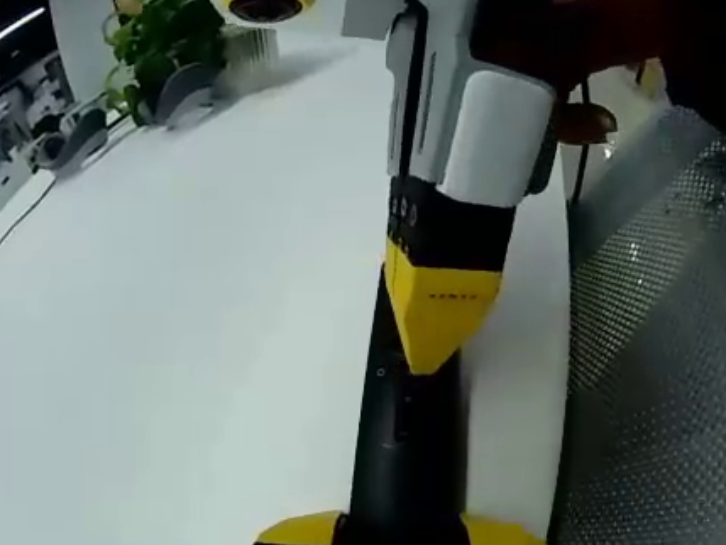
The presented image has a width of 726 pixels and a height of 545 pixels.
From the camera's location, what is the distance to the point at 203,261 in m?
0.222

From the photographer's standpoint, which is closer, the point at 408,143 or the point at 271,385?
the point at 408,143

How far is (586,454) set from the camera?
11.4 centimetres

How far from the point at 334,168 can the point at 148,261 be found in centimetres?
16.1

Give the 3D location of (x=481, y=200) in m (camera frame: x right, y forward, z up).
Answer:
(0.026, 0.077, 0.017)

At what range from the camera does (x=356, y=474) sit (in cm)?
11.7

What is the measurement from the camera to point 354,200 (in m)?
0.245

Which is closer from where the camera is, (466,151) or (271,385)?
(466,151)

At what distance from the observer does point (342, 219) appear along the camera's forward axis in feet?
0.760

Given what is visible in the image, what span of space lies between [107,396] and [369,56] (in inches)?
25.45

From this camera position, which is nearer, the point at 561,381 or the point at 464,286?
the point at 464,286

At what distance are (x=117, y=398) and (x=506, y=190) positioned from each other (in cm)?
20.9

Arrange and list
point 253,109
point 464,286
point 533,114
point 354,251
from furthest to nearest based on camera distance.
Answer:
point 253,109, point 354,251, point 464,286, point 533,114

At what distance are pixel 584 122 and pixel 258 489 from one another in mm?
189

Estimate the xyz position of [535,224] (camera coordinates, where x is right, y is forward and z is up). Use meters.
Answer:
(0.109, 0.211, 0.034)

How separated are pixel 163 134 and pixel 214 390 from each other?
1.471 ft

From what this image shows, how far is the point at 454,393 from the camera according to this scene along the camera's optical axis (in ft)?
0.446

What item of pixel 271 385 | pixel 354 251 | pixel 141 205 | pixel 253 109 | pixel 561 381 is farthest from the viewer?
pixel 253 109

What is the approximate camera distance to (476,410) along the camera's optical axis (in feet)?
0.440

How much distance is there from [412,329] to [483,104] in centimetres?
6.8

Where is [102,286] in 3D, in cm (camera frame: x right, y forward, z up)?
(-20.4, 22.5, -0.1)

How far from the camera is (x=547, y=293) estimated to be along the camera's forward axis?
0.171 m

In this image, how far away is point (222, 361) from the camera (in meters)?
0.167
